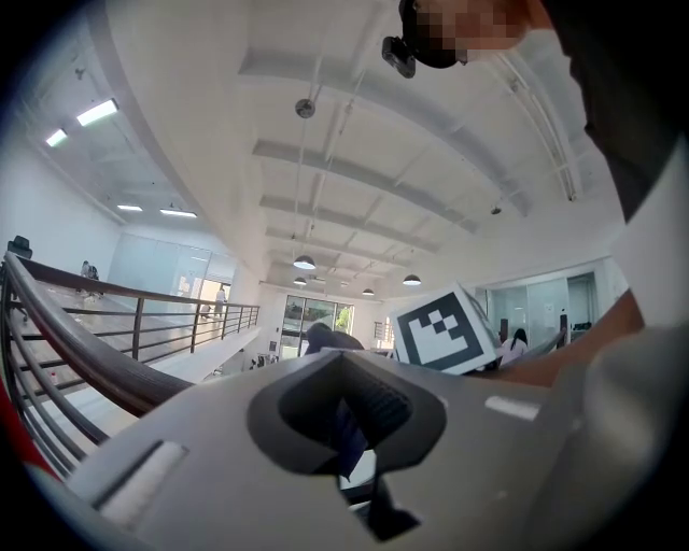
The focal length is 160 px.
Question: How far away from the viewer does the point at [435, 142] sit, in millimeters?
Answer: 1657 millimeters

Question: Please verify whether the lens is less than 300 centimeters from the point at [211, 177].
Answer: yep

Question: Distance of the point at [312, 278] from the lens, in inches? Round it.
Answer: 260 inches

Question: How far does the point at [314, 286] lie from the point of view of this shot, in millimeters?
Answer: 7115 millimeters

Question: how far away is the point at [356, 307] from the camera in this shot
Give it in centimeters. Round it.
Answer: 727 centimeters

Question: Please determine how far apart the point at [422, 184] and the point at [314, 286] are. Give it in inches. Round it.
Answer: 222 inches

